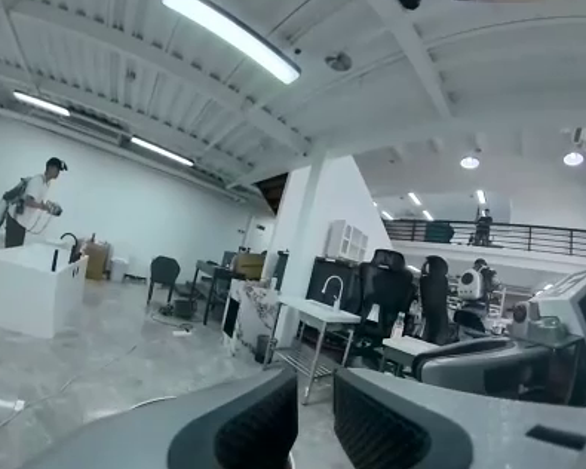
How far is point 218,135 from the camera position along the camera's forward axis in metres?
3.31

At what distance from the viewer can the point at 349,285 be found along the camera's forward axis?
232.7 cm

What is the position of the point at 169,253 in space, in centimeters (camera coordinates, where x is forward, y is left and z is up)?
(464.8, 272.2, -36.1)

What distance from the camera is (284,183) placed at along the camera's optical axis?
402.4 centimetres

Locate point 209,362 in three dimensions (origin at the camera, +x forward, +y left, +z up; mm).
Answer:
(1846, 804, -1187)

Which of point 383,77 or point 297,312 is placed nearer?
point 383,77

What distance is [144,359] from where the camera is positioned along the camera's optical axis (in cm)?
153.0

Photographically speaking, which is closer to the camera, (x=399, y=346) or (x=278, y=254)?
(x=399, y=346)

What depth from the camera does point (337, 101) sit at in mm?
2233

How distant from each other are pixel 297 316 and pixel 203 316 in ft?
5.17

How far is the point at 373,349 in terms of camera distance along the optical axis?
1.85 metres

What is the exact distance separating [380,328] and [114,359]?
88.59 inches

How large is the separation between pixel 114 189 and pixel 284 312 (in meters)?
4.18

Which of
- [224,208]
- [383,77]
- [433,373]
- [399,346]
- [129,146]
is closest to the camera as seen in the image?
[433,373]

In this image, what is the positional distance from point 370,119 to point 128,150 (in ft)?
14.31

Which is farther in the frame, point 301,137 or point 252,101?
point 301,137

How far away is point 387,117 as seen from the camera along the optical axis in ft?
7.25

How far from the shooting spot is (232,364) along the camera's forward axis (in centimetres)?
194.1

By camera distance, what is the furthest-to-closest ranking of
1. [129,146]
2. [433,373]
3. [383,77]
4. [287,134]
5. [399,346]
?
[129,146] → [287,134] → [383,77] → [399,346] → [433,373]

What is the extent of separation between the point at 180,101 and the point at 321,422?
3.96 m

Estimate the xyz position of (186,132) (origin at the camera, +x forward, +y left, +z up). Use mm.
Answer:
(3599, 1836, 1775)

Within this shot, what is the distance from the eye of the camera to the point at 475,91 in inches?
54.89

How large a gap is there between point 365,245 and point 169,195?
437.9cm
